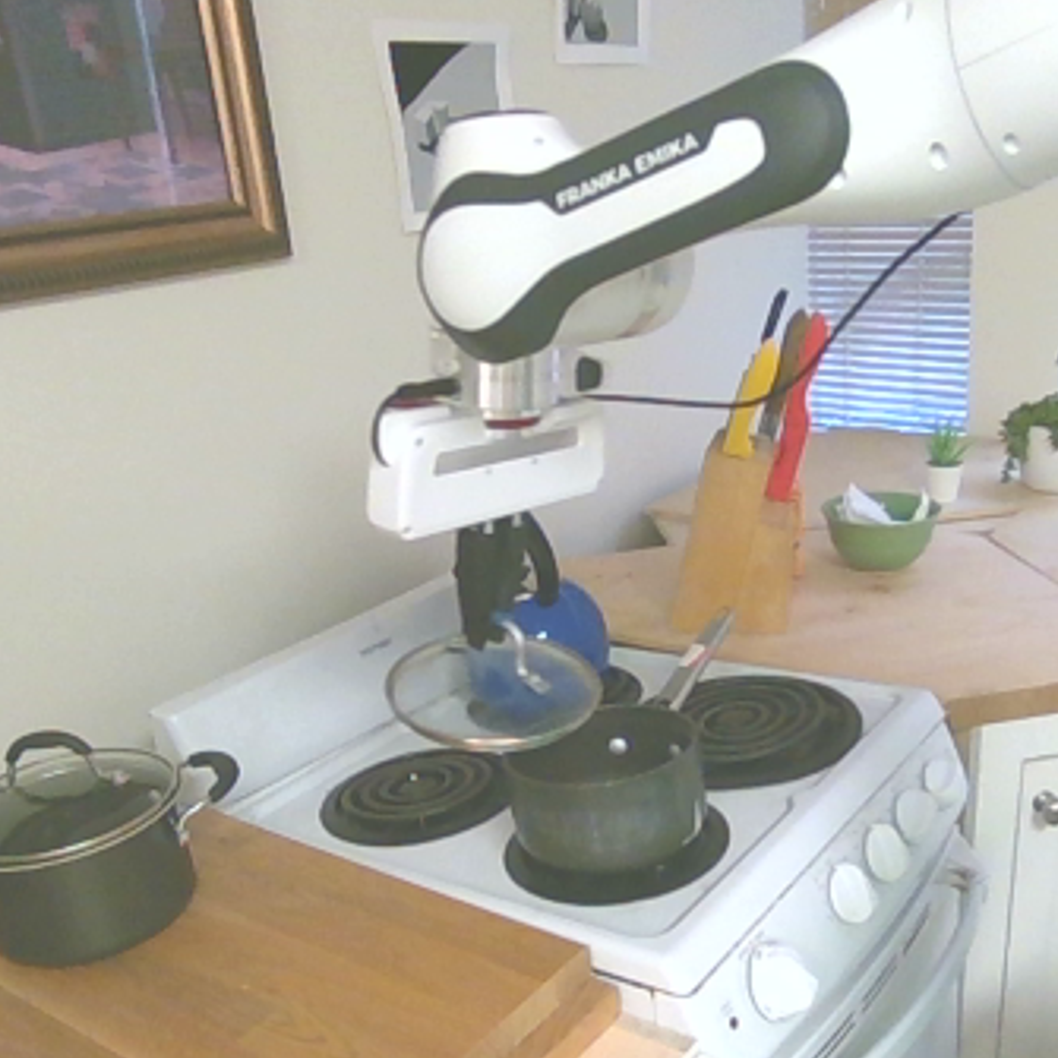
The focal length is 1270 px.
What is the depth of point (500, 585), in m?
0.90
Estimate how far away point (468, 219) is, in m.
0.66
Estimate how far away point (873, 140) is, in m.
0.58
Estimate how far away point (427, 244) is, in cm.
67.6
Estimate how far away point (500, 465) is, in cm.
85.3
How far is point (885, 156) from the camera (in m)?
0.58
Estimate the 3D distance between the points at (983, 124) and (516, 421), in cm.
37.0
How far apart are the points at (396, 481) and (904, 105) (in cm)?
36.8
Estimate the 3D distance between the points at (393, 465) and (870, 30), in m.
0.37
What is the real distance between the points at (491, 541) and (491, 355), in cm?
20.2
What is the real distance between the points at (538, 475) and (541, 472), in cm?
0.4
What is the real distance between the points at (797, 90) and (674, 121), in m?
0.06
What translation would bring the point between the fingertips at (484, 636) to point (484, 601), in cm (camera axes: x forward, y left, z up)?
-2.7, -0.2, 2.3
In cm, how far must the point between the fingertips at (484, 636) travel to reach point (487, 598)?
3.6
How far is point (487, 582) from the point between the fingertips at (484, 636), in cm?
4.8
